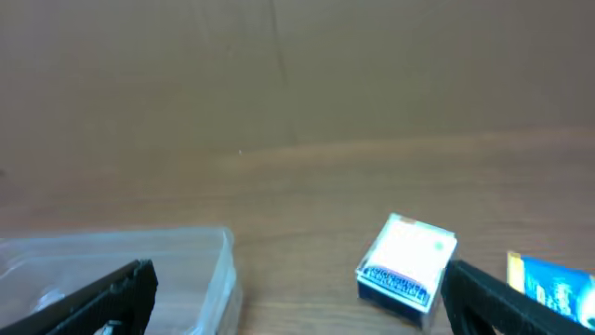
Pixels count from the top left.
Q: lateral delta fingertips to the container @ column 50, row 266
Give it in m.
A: Looks like 0.316 metres to the left.
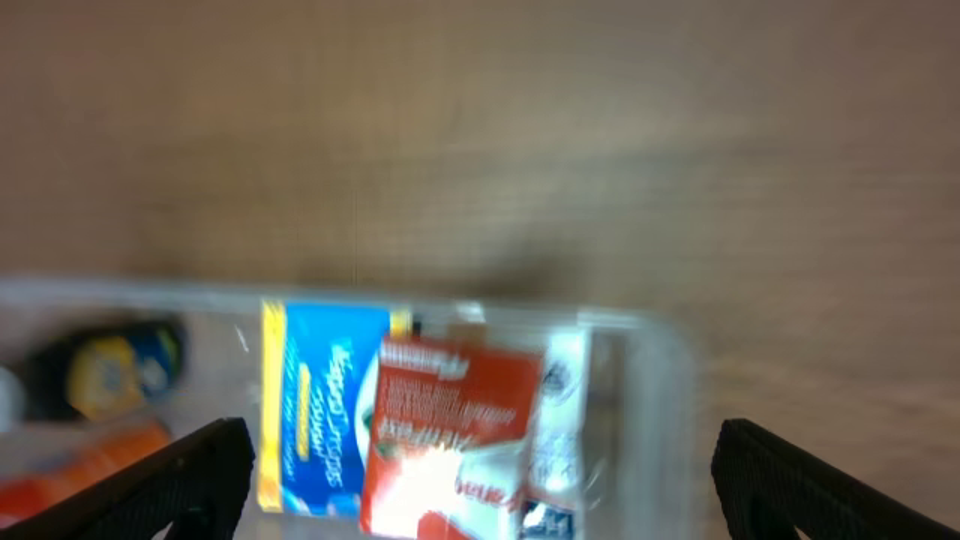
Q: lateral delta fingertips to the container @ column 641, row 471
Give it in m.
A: Looks like 0.086 metres to the right.
